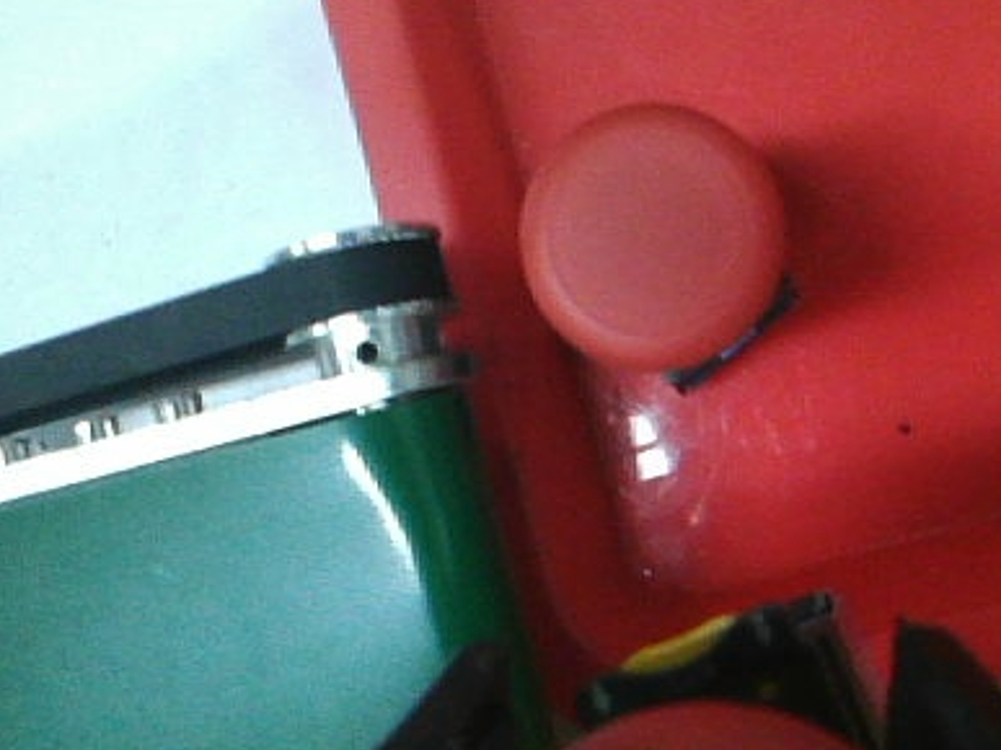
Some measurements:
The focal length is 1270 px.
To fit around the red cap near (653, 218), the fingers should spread 3.7 cm.
